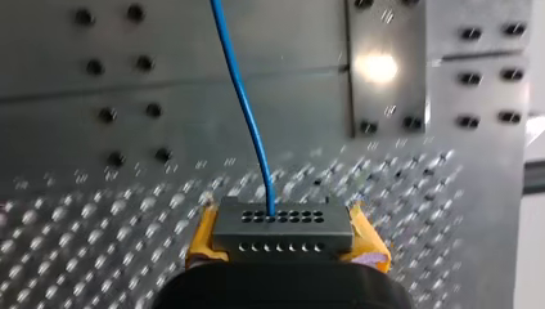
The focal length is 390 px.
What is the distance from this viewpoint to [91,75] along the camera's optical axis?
0.244m

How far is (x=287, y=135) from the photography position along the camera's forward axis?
0.864 ft

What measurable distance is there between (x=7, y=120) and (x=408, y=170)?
26.9 centimetres

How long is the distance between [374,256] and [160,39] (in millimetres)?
194

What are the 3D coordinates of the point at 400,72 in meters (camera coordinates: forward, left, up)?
(0.254, -0.083, 0.061)

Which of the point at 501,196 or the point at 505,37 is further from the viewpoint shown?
the point at 501,196

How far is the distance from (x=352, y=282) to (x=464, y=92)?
0.746 feet

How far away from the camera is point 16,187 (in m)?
0.259

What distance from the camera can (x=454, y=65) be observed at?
0.259 metres

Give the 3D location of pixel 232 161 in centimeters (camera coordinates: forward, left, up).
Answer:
(26.5, 2.9, 0.3)

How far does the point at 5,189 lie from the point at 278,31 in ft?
0.682

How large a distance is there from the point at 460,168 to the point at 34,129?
290 mm

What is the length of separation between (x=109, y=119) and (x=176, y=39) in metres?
0.067

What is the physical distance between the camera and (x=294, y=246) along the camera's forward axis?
113 millimetres

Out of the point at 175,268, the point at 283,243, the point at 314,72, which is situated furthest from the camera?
the point at 175,268

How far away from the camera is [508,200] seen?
0.945 ft

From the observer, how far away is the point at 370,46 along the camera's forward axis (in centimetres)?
24.8

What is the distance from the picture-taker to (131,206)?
26.8cm

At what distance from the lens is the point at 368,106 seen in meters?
0.259

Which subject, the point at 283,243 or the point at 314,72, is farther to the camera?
the point at 314,72

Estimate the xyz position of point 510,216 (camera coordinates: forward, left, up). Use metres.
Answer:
(0.292, -0.178, -0.039)

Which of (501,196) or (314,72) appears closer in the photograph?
(314,72)

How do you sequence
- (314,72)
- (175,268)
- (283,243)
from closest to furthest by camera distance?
(283,243), (314,72), (175,268)
